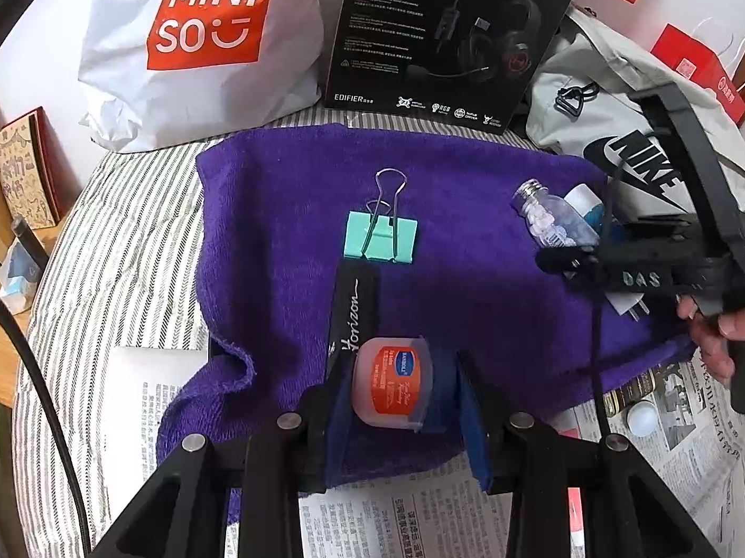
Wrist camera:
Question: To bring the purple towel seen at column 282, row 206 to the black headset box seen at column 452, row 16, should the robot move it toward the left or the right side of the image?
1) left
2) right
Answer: 2) right

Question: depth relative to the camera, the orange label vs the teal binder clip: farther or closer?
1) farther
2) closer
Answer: 2) closer

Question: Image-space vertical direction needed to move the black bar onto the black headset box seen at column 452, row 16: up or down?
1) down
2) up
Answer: 2) up

